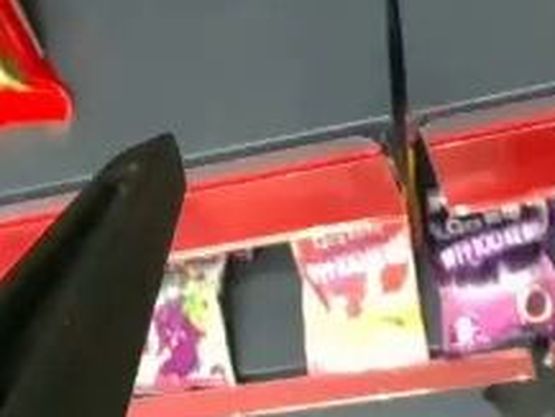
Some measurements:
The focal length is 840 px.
**Depth ordering question: the spot at pixel (374, 203) in front of the spot at pixel (543, 405) relative to the camera? (Y/N)**
Y

**Range to the spot at pixel (313, 364)? In centimeters, please.**
75.2 centimeters

**Which is at less depth: the spot at pixel (213, 290) or the spot at pixel (356, 170)?**
the spot at pixel (356, 170)

